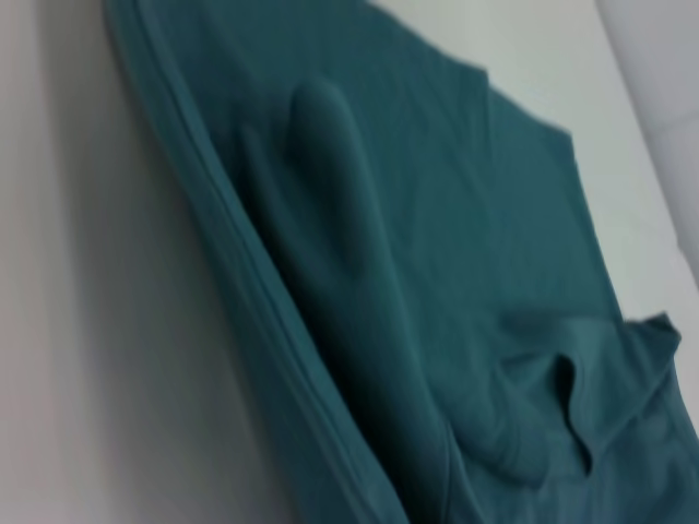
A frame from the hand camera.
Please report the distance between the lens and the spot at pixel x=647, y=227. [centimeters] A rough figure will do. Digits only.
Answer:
81
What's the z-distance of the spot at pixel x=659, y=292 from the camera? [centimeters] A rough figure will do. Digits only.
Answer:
75
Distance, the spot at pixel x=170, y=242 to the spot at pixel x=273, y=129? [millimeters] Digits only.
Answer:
101
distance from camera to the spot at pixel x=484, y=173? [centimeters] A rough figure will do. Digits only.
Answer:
51
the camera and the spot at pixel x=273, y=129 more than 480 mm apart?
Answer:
No
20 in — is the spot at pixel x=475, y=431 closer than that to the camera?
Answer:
Yes
